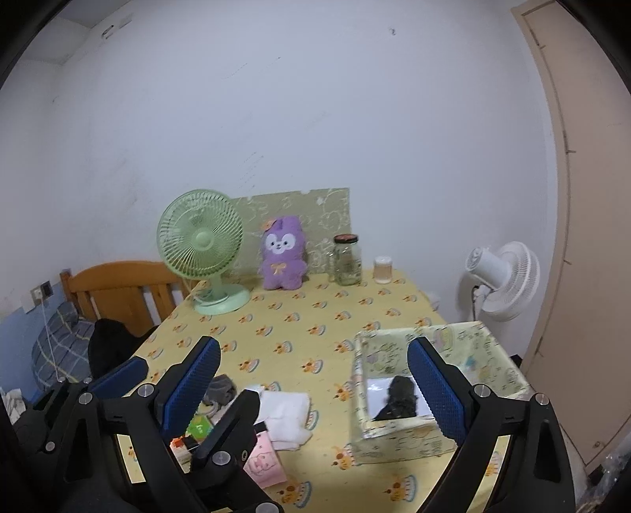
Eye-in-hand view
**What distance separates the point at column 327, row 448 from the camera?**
9.8 in

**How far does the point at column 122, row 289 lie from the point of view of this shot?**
32.5 in

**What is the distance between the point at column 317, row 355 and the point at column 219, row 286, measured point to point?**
14.8 in

